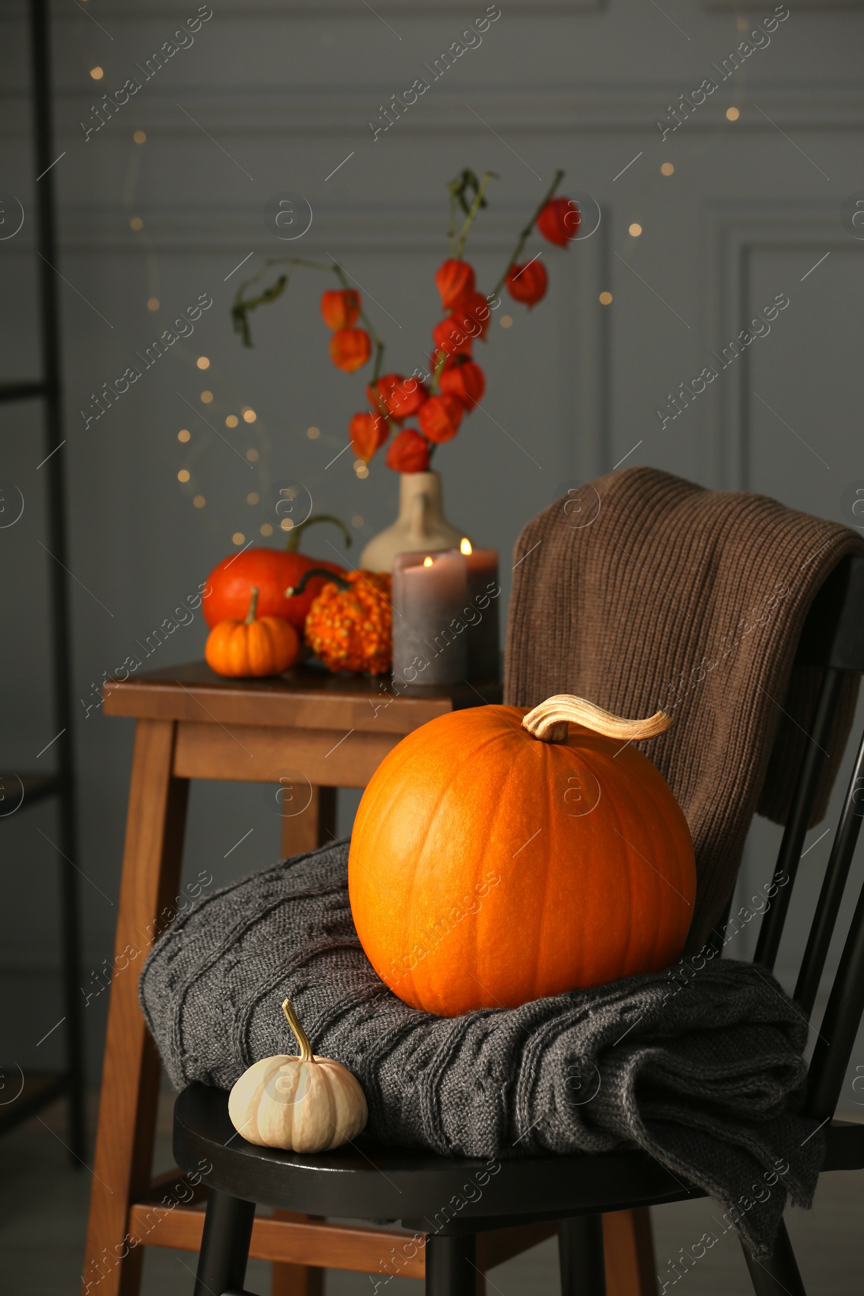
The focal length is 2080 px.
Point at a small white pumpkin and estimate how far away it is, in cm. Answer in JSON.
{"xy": [298, 1099], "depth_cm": 122.8}
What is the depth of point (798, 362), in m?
2.622
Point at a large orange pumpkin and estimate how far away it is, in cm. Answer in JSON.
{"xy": [520, 858], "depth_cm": 131.3}
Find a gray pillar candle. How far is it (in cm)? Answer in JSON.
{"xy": [482, 612], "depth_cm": 182.4}
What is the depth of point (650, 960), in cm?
136.1
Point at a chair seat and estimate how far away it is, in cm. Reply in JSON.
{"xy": [411, 1178], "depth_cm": 121.8}
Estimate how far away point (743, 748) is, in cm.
150.0
